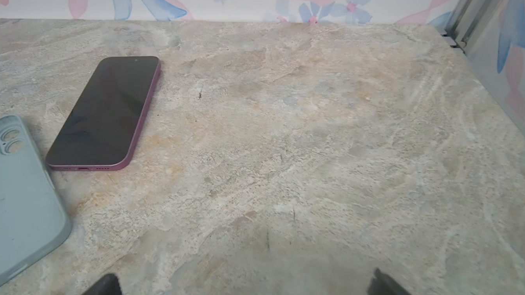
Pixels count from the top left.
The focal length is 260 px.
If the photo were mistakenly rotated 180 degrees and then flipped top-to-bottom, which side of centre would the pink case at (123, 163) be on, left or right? right
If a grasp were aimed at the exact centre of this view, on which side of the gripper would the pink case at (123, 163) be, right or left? left
